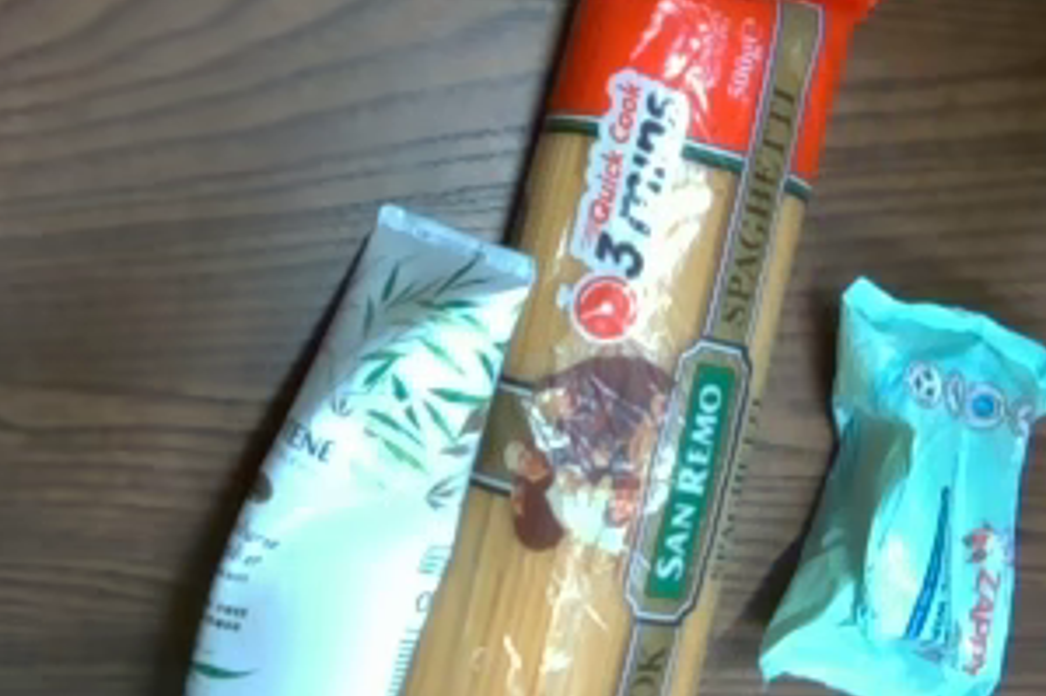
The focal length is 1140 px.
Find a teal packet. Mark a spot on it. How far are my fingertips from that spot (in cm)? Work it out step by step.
Where the fingertips would meet: pixel (482, 647), depth: about 9.5 cm
Teal packet: pixel (890, 627), depth: about 30.9 cm
Forward = object depth - fingertip depth = 30.9 - 9.5 = 21.4 cm
Right of the fingertips: about 10.9 cm
Down from the fingertips: about 7.1 cm
Total distance = sqrt(forward^2 + right^2 + down^2) = sqrt(21.4^2 + 10.9^2 + 7.1^2) = 25.0 cm
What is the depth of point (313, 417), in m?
0.291
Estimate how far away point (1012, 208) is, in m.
0.375
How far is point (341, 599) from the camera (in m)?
0.296
